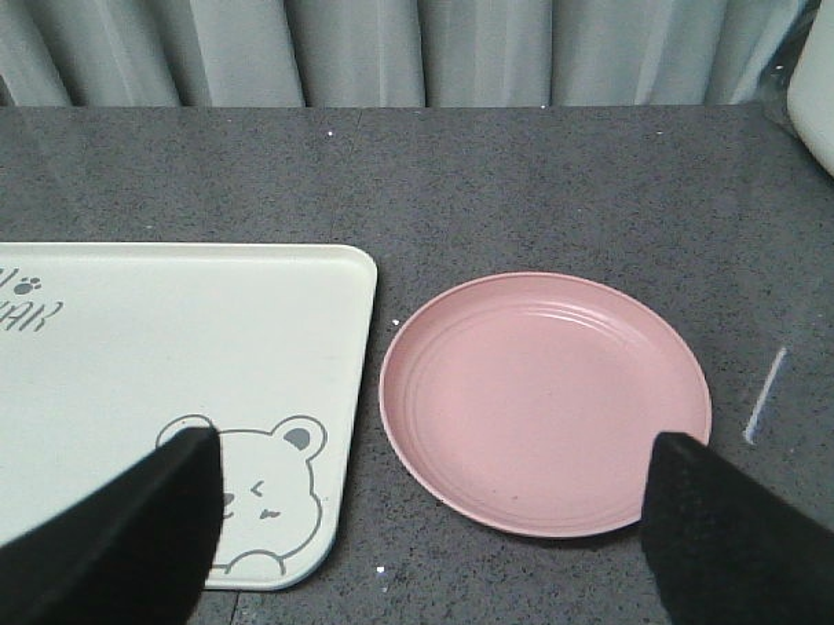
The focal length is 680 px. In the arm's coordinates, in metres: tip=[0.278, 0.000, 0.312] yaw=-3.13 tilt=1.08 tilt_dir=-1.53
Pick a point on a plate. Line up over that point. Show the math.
Plate: pixel (530, 386)
Going straight down, the gripper lands: below the image
Error right in the image ≈ 0.053 m
Error up in the image ≈ 0.198 m
Image right, in the arm's axes = (cos(yaw), sin(yaw)) = (cos(-3.13), sin(-3.13)) = (-1.000, -0.012)
Image up, in the arm's axes = (-sin(yaw), cos(yaw)) = (0.012, -1.000)
Move = error right × image right + error up × image up = 0.053 × (-1.000, -0.012) + 0.198 × (0.012, -1.000) = (-0.051, -0.199) m
Goal = tip + move = (0.278, 0.000) + (-0.051, -0.199) = (0.227, -0.199) m
Length of the move = √((-0.051)² + (-0.199)²) = 0.205 m
Lined up before moving (within 0.02 m)? 0.205 ≥ 0.02, so no
